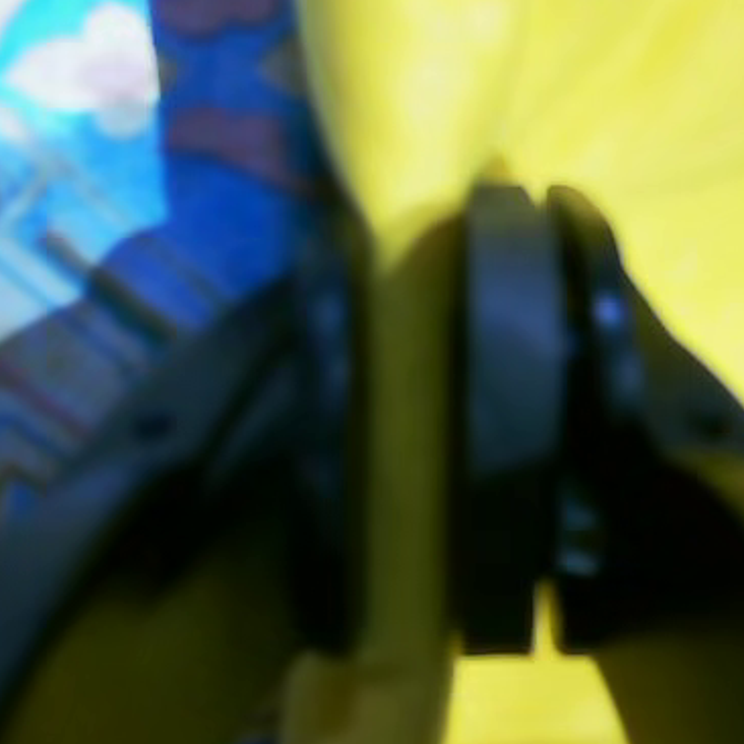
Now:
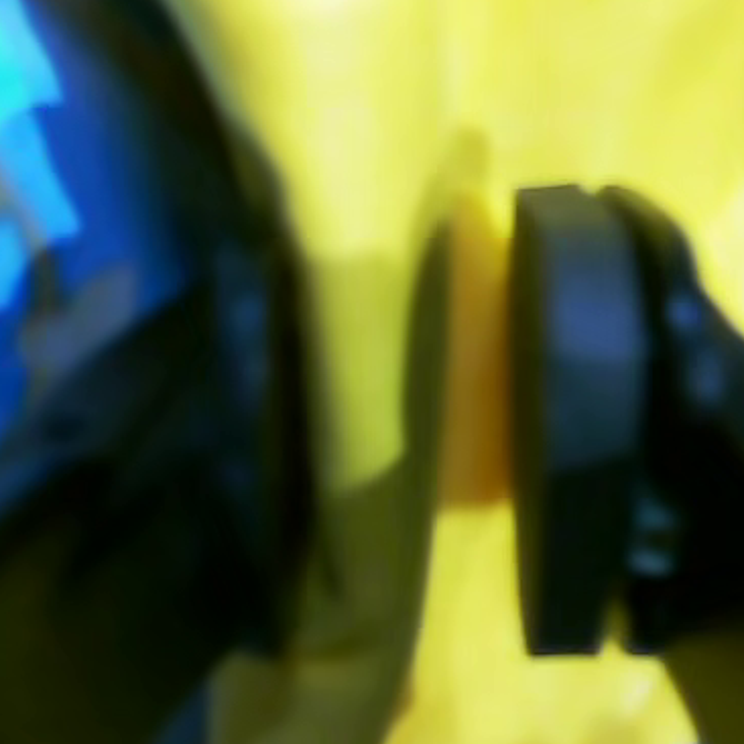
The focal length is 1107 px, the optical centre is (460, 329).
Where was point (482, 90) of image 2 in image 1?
out of view
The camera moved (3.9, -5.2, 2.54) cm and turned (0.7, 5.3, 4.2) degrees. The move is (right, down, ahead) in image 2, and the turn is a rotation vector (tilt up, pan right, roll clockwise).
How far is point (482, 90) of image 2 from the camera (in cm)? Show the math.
Match in image 1: out of view, so can't triangulate
Depth by eye ≈ 12.2 cm
